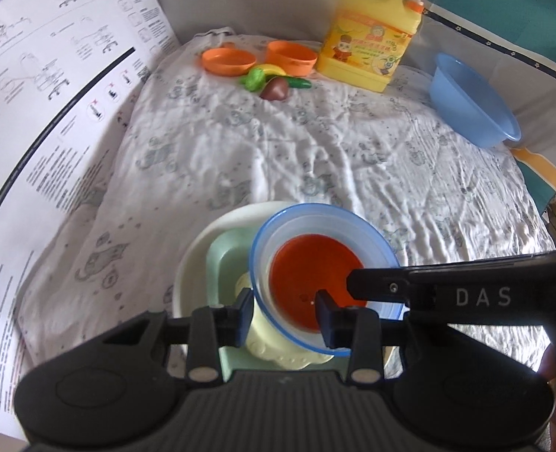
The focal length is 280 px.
Prompt: Of pixel [411, 342] and pixel [451, 34], which lies nearer to the camera?
Response: pixel [411, 342]

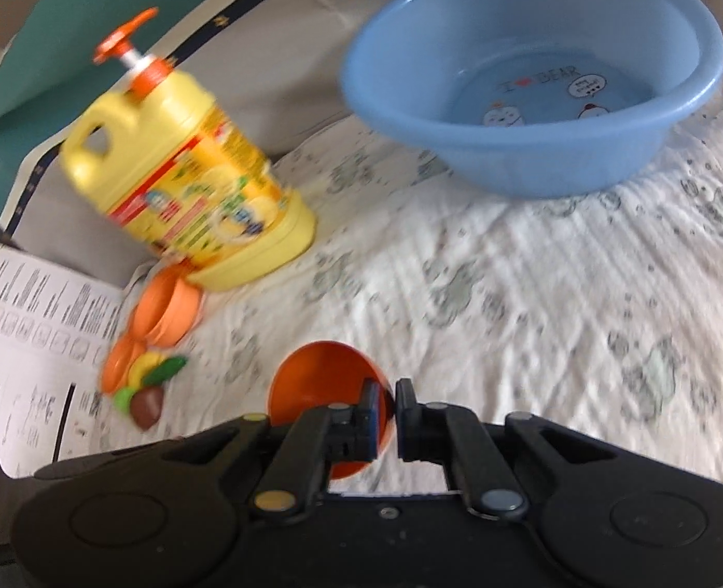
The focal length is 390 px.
Prompt: Of pixel [243, 449] and pixel [619, 132], which lies nearer to the camera?
Response: pixel [243, 449]

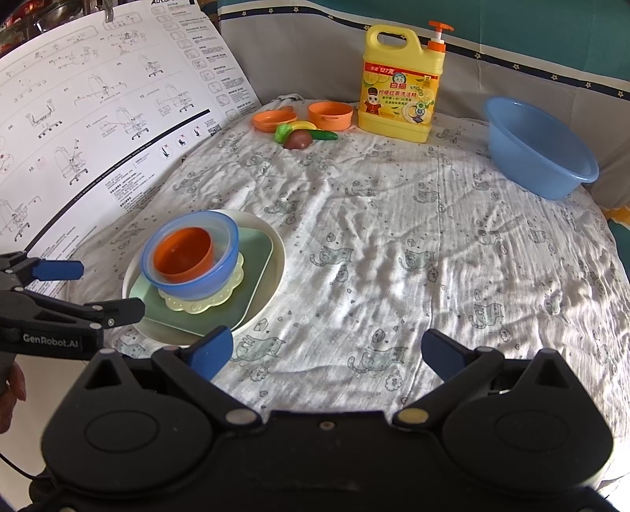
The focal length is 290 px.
Prompt: Of pixel [112, 173] and pixel [241, 369], which lies nearer to the camera?
Response: pixel [241, 369]

